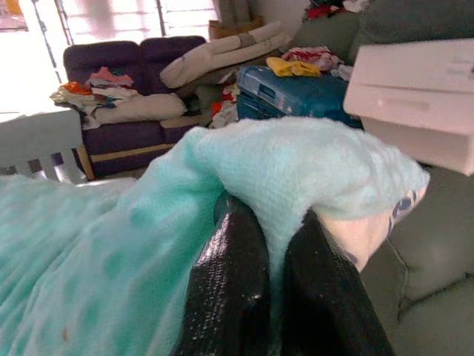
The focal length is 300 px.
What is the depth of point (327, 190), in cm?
7.5
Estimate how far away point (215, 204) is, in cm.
9.9
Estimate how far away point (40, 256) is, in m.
0.160
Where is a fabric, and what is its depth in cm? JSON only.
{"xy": [284, 68], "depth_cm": 115.4}
